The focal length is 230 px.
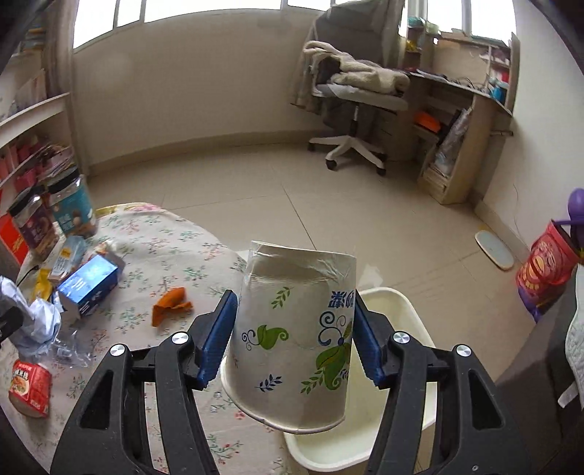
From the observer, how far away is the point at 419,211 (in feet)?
3.310

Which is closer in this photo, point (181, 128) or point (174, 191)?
point (174, 191)

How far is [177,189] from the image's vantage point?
103.5cm

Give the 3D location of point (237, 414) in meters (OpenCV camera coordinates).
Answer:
(-0.059, 0.187, 0.181)

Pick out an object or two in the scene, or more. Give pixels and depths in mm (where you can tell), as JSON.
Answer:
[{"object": "red noodle cup", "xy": [31, 384]}, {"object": "cream bin", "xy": [387, 303], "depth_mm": 320}, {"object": "office chair", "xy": [365, 96], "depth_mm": 931}, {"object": "wad", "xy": [33, 322]}]

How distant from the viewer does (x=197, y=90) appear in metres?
1.159

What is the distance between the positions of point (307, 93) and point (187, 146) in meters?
0.914

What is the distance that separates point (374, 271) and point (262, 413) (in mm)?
689

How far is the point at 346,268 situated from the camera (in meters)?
0.097

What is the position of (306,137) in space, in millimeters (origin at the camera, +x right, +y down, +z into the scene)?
(110, -778, 1613)

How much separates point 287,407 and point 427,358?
0.061m

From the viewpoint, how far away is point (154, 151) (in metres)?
1.323

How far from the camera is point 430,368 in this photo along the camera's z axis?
0.198 ft

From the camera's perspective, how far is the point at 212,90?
1196mm

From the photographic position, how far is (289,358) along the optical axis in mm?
83

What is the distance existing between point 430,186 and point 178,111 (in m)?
1.702

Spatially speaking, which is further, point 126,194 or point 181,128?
point 181,128

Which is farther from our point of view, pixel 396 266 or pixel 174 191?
pixel 174 191
